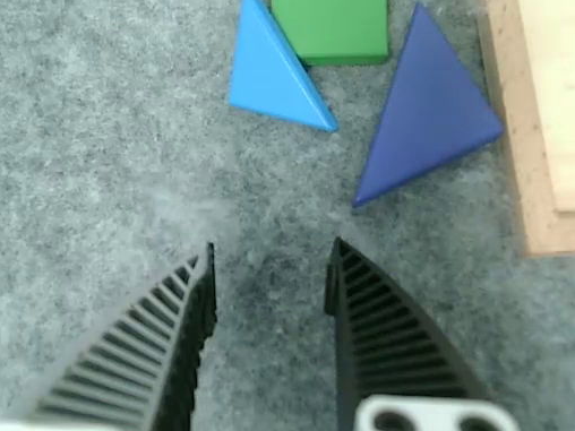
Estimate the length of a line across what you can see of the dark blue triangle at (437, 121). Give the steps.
True size ≈ 3.3 cm
Edges: (384, 104), (495, 140)
Size in the image = sqrt((495 - 384)^2 + (140 - 104)^2) = 117 px
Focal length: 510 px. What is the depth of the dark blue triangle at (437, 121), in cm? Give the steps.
Depth = focal length * true size / size in the image = 510 * 3.3 / 117 = 14.4 cm
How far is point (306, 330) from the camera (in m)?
0.14
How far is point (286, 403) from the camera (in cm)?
14.0
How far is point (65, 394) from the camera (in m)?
0.09
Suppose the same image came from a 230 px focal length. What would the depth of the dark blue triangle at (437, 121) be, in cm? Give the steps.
Depth = focal length * true size / size in the image = 230 * 3.3 / 117 = 6.5 cm
